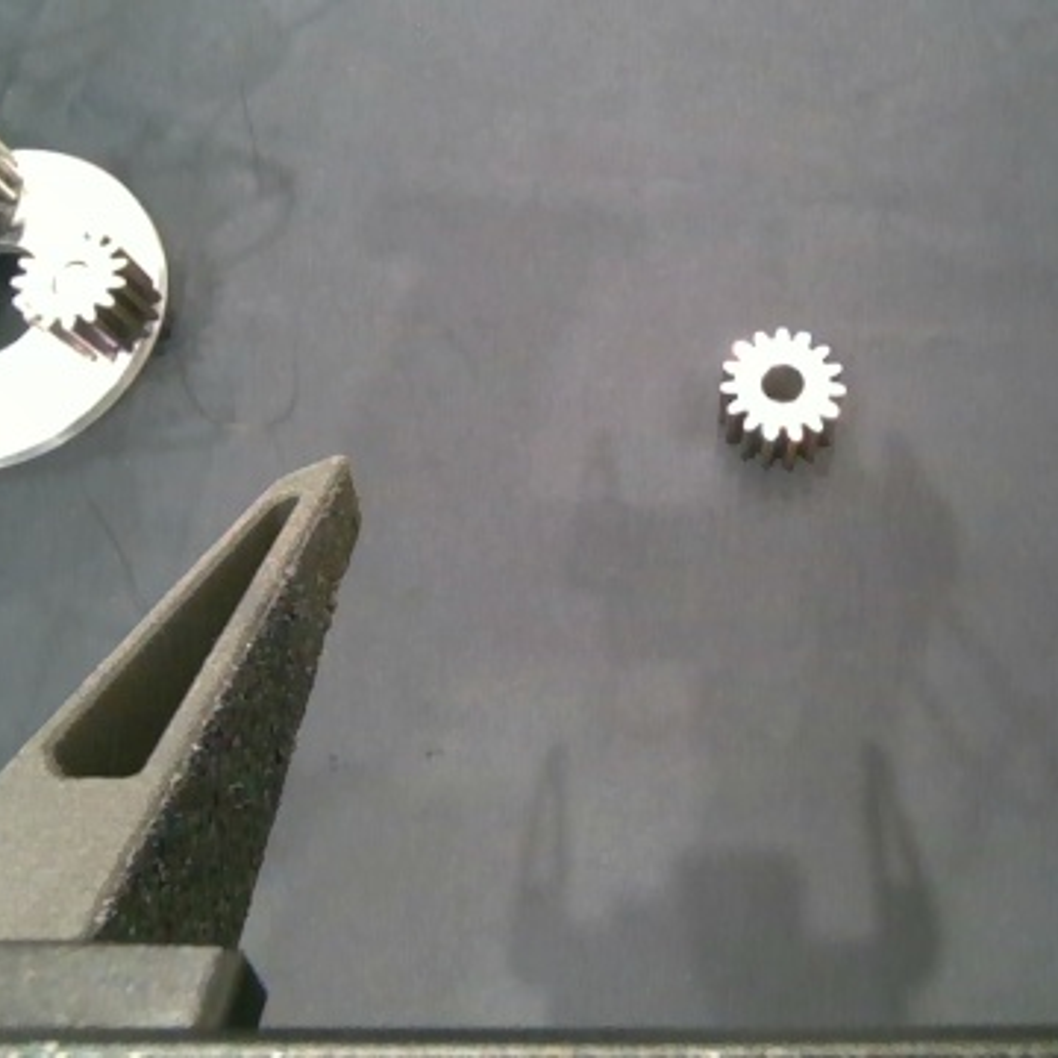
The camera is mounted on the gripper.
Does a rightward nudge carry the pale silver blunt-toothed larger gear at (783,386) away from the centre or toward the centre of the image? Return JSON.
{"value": "away from the centre"}
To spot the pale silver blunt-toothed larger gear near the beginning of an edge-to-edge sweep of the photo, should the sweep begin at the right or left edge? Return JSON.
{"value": "right"}
